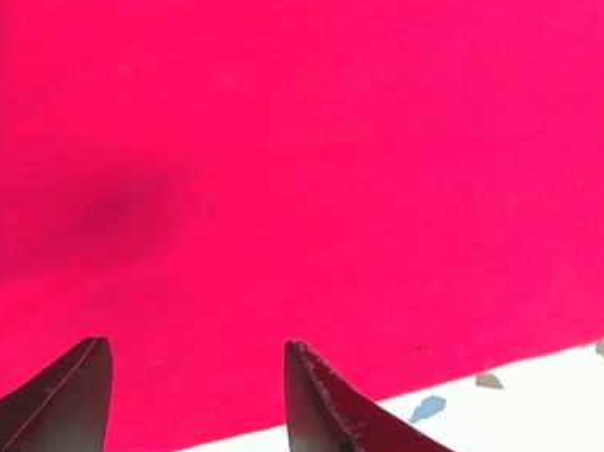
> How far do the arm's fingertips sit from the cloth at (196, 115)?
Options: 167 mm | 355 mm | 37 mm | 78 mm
78 mm
